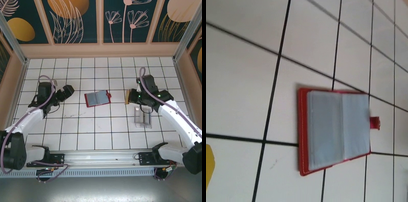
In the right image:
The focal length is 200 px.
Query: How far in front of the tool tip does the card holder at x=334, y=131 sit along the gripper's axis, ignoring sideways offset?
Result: 148 millimetres
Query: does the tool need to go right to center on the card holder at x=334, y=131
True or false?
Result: True
